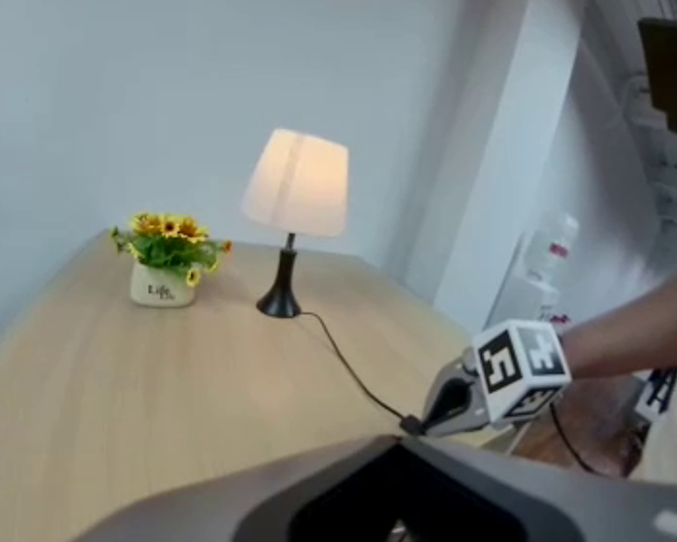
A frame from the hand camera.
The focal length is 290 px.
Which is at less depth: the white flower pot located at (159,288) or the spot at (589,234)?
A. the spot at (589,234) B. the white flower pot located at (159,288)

B.

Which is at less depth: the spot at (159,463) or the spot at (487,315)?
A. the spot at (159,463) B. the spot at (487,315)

A.

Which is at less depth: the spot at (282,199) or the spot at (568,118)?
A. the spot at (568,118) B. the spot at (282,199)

B.

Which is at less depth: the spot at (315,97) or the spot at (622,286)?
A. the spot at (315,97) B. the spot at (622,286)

A.

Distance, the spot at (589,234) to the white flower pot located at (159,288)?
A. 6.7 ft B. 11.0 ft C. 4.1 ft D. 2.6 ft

B.

